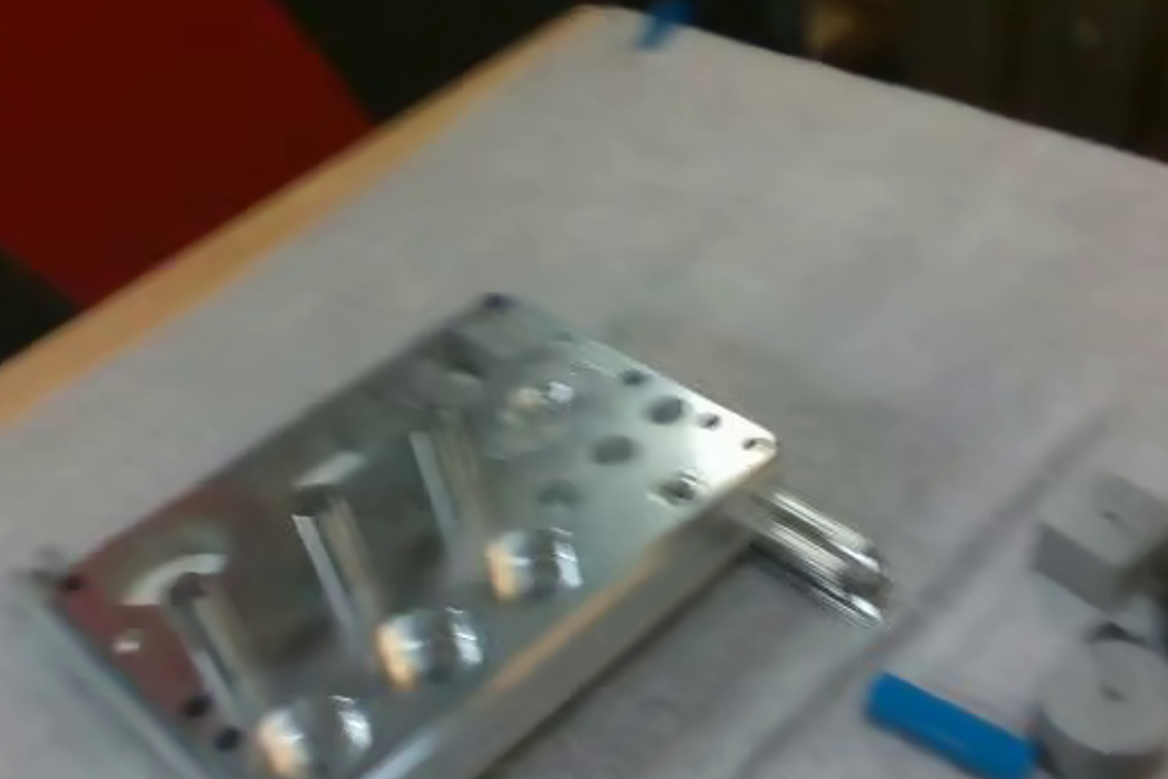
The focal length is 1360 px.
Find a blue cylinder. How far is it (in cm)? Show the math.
Pixel: (924, 717)
Opposite edges: (870, 693), (1031, 772)
Size in the image = √((1031 − 870)² + (772 − 693)²) = 179 px
Real size ≈ 6.2 cm
Depth = focal length × real size ÷ size in the image = 1360 × 6.2 ÷ 179 = 47.1 cm
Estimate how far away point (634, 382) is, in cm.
56.1
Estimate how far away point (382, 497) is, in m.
0.54
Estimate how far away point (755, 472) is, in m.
0.52
